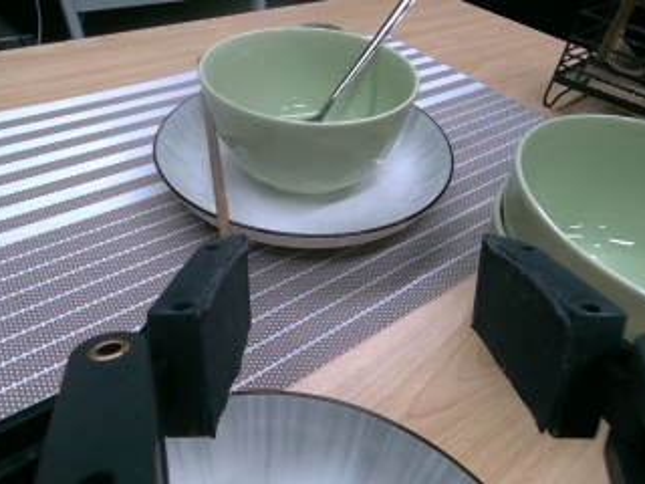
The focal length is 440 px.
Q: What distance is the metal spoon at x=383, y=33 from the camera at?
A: 272 mm
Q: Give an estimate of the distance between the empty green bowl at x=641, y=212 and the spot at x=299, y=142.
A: 170 mm
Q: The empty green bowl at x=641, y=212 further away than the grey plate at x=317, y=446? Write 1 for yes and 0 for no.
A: 1
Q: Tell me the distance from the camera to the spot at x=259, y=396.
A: 142 mm
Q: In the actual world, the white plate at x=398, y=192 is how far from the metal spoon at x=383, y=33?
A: 100 mm
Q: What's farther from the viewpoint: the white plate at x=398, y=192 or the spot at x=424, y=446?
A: the white plate at x=398, y=192
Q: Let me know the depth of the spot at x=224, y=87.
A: 261 mm
